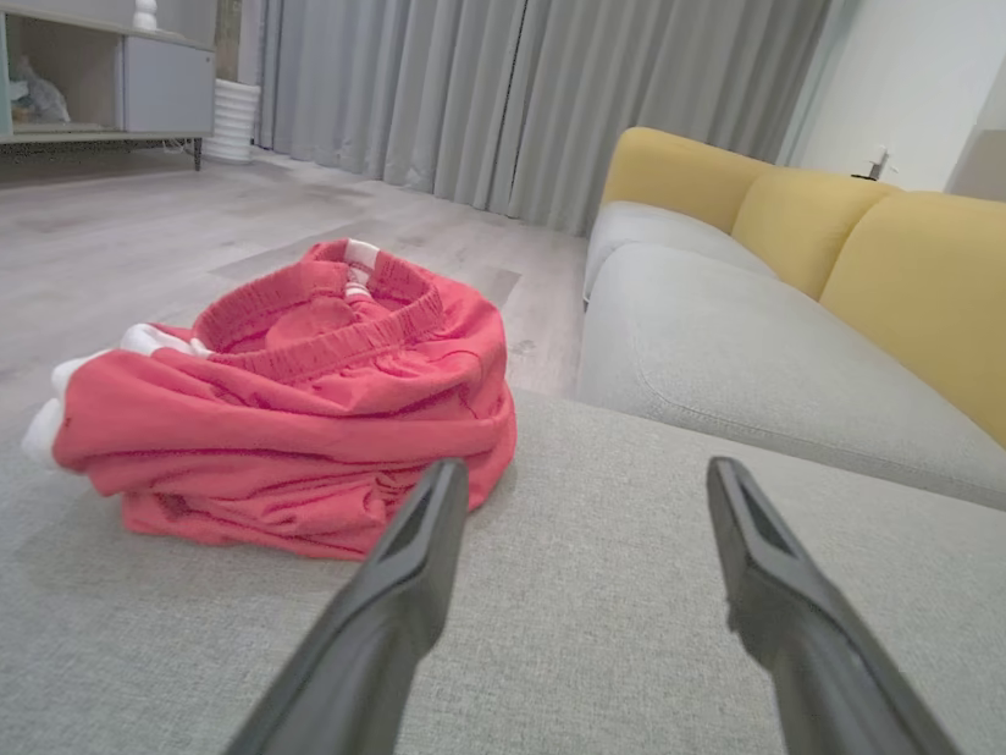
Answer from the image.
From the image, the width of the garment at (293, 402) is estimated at 19.4 cm.
